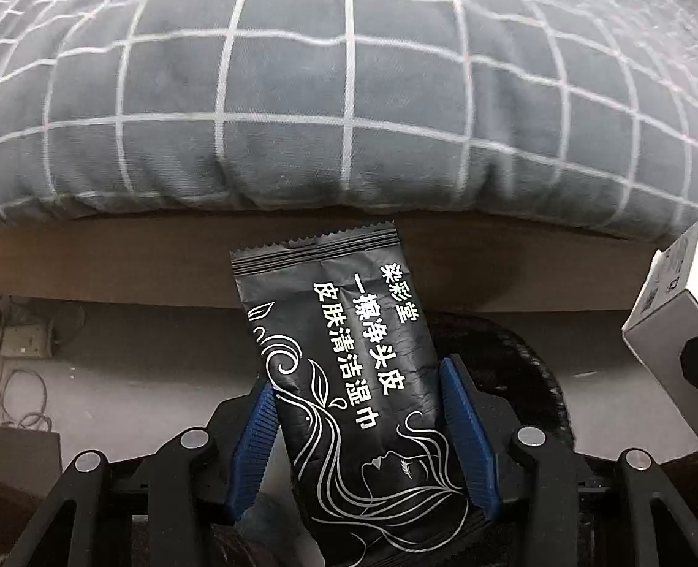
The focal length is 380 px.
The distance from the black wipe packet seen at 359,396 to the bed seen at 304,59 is 12.2 centimetres.
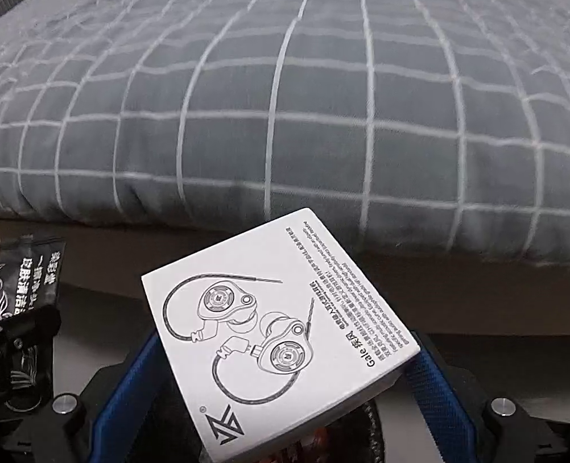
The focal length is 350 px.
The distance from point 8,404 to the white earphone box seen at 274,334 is 16.4 centimetres.
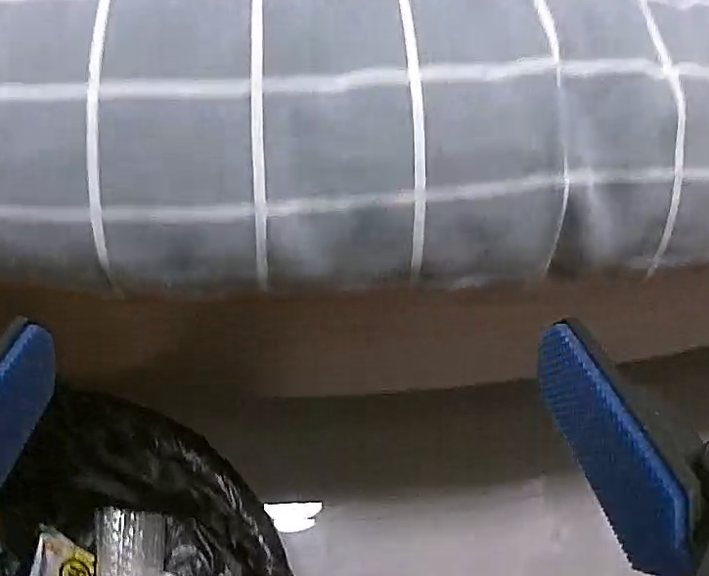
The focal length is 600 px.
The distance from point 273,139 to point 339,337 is 14.5 centimetres.
